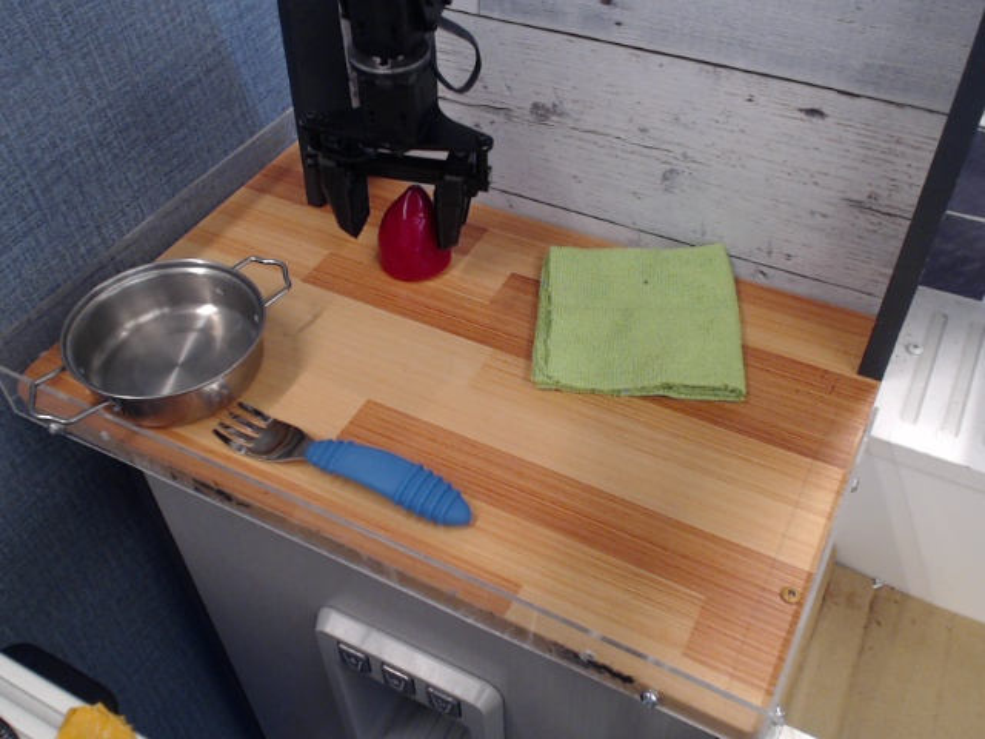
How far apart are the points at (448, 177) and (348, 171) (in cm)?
5.6
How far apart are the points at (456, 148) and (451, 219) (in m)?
0.041
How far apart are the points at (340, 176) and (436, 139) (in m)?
0.056
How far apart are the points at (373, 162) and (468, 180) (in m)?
0.052
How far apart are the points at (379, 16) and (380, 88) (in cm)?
3.7
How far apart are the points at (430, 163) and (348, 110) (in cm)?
5.2
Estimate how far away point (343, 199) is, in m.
0.504
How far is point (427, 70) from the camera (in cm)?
47.1
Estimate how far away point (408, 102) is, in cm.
45.5
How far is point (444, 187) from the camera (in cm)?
48.3
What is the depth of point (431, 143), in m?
0.473
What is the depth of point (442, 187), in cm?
48.3
